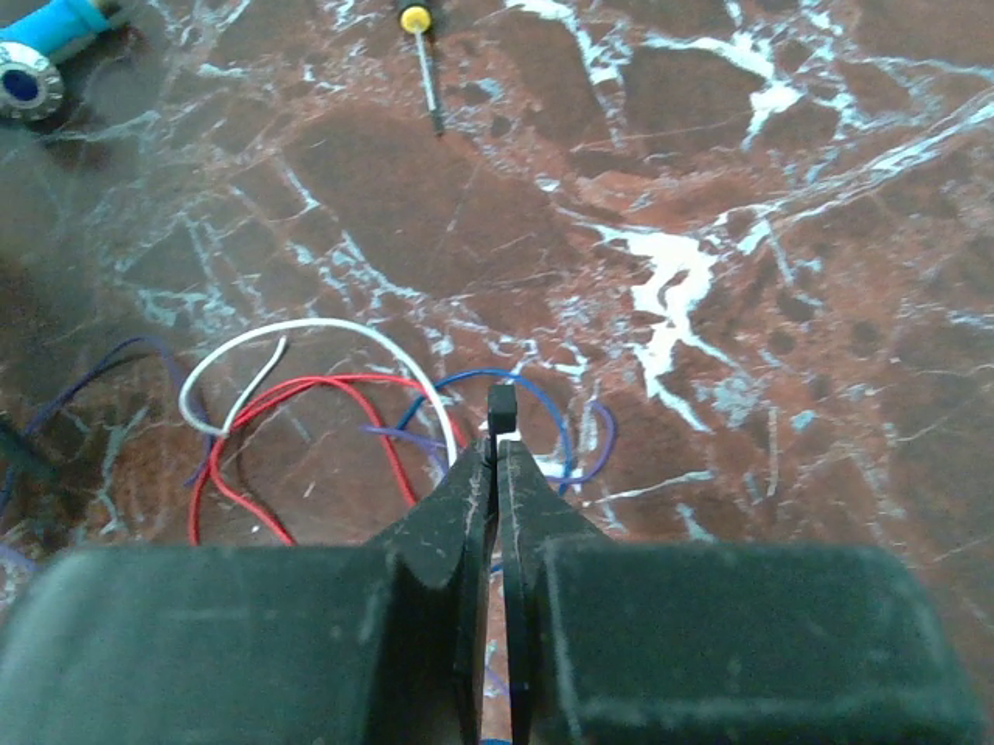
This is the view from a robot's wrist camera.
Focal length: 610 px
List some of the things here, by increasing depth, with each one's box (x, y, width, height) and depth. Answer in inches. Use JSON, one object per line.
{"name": "purple wire", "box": [362, 400, 256, 86], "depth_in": 8.7}
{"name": "white wire", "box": [179, 318, 279, 146], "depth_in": 9.5}
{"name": "blue wire", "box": [0, 335, 213, 179], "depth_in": 9.9}

